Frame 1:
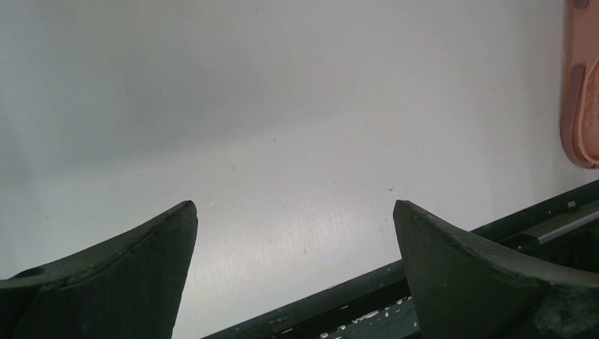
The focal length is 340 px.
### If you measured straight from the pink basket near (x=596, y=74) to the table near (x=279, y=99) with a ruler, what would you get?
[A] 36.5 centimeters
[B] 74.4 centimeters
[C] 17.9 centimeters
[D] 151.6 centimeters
[A]

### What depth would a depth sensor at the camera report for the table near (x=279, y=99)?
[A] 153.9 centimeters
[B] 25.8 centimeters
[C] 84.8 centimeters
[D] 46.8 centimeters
[B]

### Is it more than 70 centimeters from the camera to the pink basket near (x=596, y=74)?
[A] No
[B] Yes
[A]

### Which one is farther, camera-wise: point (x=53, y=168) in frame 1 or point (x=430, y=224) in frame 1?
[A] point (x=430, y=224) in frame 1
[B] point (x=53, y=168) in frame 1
[B]

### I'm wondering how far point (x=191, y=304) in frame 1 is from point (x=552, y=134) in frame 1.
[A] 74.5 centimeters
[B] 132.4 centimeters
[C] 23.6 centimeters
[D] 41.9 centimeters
[D]

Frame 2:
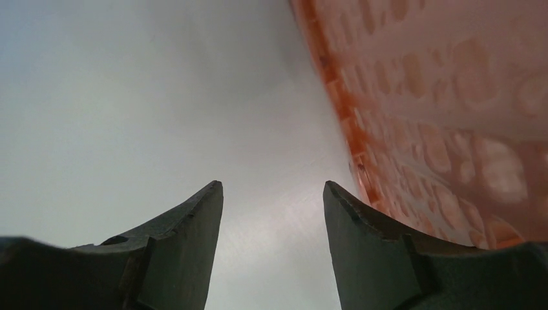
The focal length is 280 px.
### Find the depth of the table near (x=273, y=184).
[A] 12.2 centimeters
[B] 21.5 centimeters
[B]

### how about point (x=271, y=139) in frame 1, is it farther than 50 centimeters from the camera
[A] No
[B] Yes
[A]

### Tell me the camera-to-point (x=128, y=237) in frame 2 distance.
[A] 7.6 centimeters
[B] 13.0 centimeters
[A]

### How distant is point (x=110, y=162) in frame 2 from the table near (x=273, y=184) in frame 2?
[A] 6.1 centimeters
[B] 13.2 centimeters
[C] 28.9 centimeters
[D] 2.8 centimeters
[B]

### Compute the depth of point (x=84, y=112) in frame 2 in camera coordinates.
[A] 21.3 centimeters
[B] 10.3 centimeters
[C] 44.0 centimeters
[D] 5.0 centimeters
[A]

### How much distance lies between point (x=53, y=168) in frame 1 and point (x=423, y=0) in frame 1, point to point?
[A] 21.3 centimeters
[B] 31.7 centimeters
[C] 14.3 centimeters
[B]

